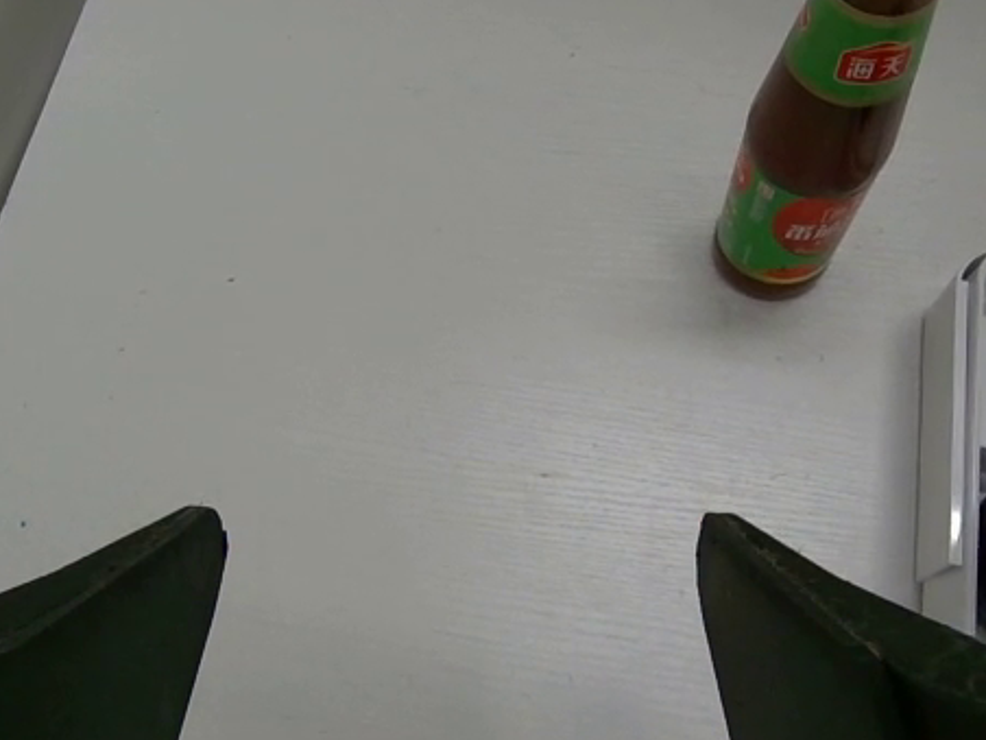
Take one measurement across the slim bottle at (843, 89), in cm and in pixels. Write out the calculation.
Actual span ≈ 4.4 cm
Edges: (774, 63), (901, 111)
Apparent span = √((901 - 774)² + (111 - 63)²) = 136 px
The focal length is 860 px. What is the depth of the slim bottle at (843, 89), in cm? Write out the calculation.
Distance = focal length · actual span / apparent span = 860 · 4.4 / 136 = 27.8 cm
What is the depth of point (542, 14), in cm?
45.4
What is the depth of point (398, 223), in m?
0.421
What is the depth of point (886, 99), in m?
0.275
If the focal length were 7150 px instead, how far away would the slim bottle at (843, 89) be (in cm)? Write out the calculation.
Distance = focal length · actual span / apparent span = 7150 · 4.4 / 136 = 231.3 cm
